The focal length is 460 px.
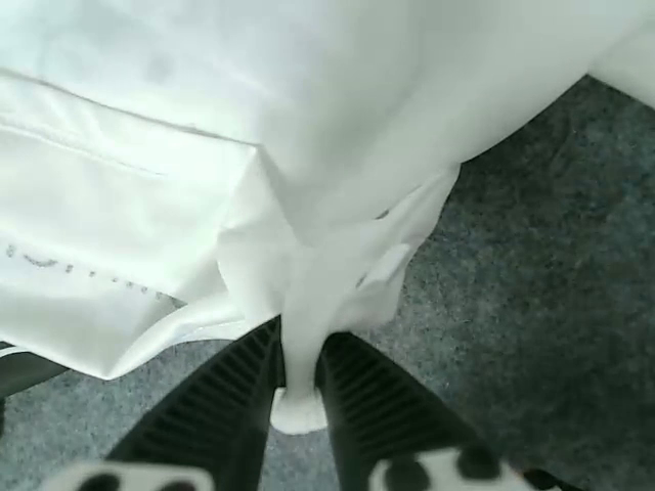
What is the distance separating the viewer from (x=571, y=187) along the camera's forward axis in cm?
18.1

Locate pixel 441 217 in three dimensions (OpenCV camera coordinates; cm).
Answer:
(4.7, -1.2, 18.8)

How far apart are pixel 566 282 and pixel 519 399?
54mm

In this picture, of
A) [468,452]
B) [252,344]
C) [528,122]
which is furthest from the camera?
[528,122]

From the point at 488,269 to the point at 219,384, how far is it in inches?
5.06

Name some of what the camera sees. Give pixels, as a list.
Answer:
- white shirt (308, 153)

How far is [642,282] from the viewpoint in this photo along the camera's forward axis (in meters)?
0.184

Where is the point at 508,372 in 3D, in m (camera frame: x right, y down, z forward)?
(0.077, 0.054, 0.196)

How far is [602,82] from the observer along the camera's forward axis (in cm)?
17.3

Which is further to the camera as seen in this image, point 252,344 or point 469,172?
point 469,172

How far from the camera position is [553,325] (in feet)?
0.626

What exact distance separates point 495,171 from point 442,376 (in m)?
0.089

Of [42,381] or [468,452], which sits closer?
[468,452]

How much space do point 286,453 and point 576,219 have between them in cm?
16.0

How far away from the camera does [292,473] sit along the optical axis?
0.214 metres

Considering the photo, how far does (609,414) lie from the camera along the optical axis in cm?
19.4

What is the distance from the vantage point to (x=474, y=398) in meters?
0.200

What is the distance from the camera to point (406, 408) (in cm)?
9.2
